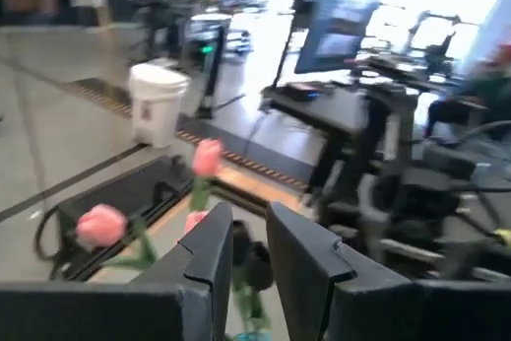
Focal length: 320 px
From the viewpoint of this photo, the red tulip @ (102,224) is 0.306 m away.
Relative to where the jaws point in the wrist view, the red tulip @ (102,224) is 0.101 m down.
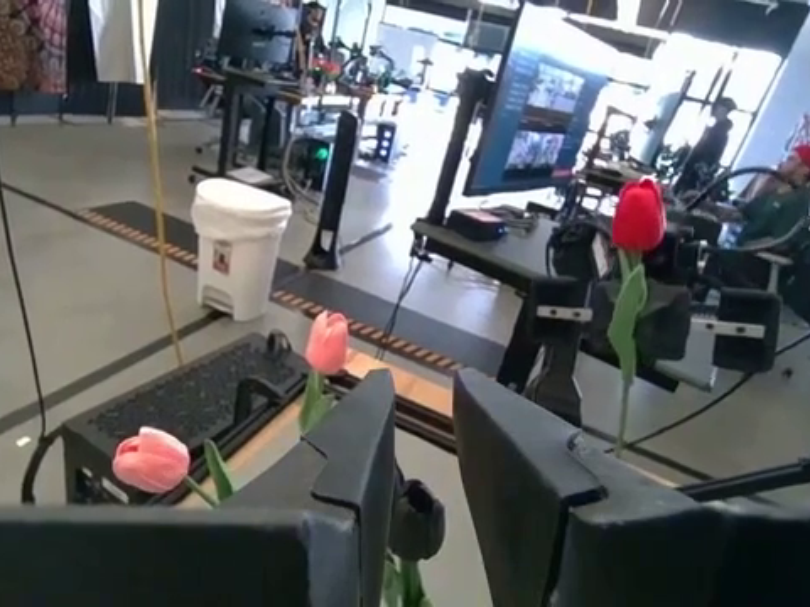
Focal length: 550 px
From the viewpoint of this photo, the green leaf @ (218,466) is 0.386 m away.
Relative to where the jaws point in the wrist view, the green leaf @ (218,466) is 0.181 m down.
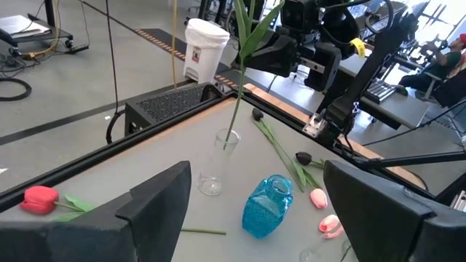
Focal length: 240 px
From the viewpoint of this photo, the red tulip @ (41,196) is 0.362 m away.
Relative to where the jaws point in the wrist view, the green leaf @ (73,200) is 0.180 m down.
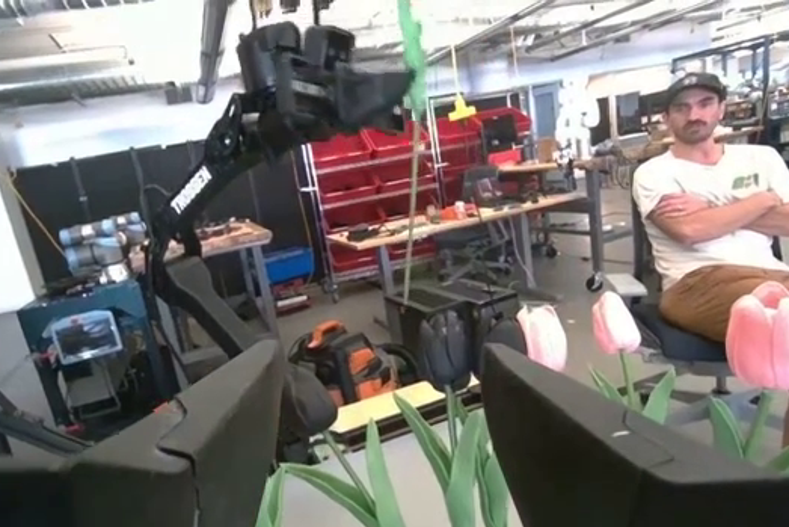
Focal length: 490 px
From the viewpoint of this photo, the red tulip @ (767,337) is 0.223 m away.
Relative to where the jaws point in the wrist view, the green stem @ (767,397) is 0.086 m down.
